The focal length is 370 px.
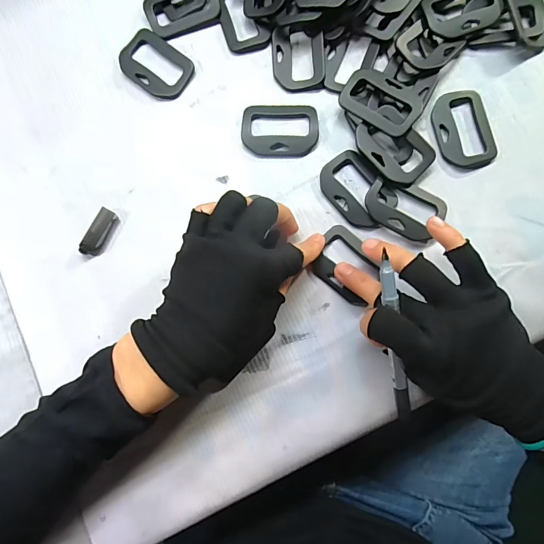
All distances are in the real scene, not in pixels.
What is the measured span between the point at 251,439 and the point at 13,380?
0.612 feet

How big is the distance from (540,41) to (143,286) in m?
0.37

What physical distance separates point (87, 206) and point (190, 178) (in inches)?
3.38

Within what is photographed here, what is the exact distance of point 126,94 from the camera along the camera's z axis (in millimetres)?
308

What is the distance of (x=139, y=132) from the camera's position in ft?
1.00

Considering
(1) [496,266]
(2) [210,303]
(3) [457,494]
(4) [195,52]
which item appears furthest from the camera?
(3) [457,494]

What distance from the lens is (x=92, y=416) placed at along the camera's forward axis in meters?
0.21

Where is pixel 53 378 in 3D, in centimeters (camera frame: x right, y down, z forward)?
(-16.6, 8.1, 28.0)

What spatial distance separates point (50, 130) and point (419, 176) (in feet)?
1.00

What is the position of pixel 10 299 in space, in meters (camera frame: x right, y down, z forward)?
(-0.206, 0.022, 0.289)

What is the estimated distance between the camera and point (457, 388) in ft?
0.74

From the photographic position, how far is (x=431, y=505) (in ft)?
1.28

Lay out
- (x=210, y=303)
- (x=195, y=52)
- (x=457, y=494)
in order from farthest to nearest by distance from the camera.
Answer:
(x=457, y=494)
(x=195, y=52)
(x=210, y=303)

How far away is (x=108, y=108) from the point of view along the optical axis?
30.8 centimetres

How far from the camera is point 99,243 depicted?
0.952ft

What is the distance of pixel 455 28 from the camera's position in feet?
0.95

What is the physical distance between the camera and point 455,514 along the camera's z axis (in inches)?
15.29

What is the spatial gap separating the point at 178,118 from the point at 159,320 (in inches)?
6.93

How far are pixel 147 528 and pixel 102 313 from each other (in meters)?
0.16

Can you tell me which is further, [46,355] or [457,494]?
[457,494]

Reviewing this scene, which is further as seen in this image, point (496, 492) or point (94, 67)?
point (496, 492)

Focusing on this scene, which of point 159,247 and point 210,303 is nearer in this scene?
point 210,303

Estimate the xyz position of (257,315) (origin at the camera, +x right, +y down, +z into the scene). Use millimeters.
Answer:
(-9, 27, 225)
